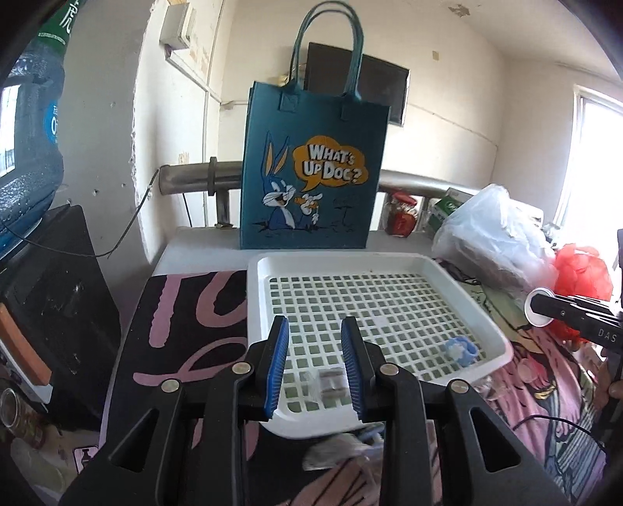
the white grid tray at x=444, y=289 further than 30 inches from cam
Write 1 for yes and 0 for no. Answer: 0
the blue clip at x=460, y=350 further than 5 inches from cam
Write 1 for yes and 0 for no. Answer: 1
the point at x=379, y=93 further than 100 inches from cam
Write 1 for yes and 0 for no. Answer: 0
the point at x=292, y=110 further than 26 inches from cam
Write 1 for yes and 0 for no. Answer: 0
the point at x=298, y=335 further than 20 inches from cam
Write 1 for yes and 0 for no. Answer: 0
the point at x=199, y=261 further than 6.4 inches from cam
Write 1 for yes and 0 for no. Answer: 1
